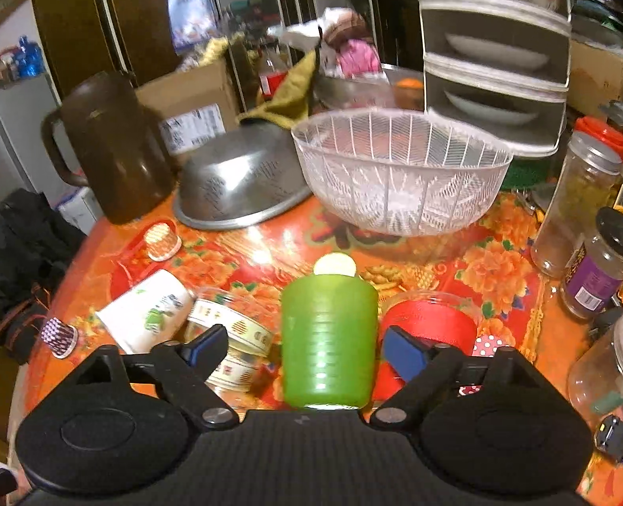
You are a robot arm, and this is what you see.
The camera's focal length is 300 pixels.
Of point [346, 61] and point [333, 223], the shallower in depth is point [333, 223].
In camera coordinates, point [314, 455] has a depth of 4.5 centimeters.
The estimated depth of point [76, 307] from the camera is 31.5 centimeters.
The direct distance between point [76, 307] and point [460, 358] works out to 44.9 centimeters.
Relative to the camera, point [329, 312] sits at a depth of 18.2 centimeters.
Measured point to point, point [346, 61] and point [314, 455] are 56.0 centimeters apart.
Seen from the camera, of point [460, 358] and point [173, 327] the further one is point [173, 327].
